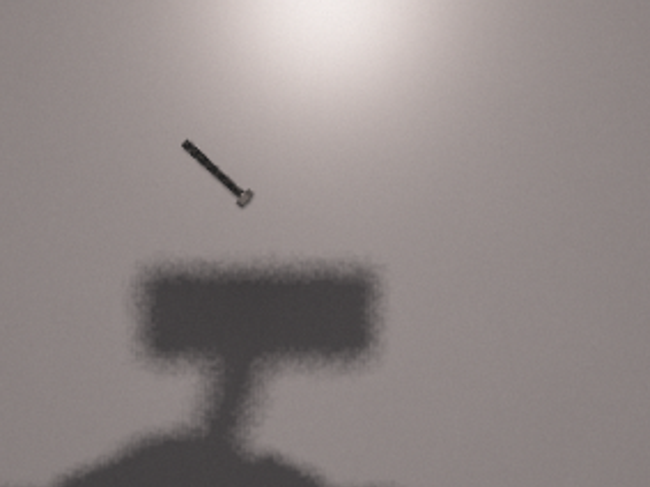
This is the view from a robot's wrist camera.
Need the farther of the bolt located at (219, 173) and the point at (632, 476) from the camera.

point at (632, 476)

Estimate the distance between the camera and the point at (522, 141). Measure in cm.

16.5

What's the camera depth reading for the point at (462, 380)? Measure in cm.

17.6

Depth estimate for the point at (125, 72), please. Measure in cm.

15.7

